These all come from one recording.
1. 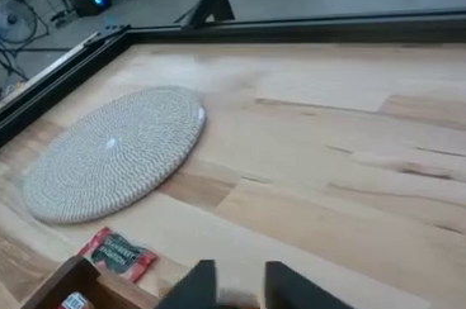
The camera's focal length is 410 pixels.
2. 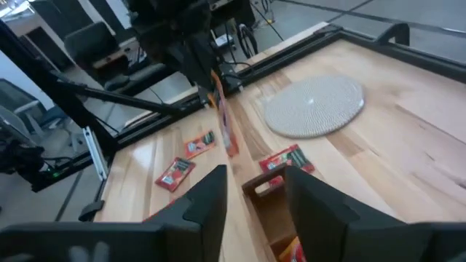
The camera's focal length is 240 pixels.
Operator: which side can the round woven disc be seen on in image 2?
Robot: right
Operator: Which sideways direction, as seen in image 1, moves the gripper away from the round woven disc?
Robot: right
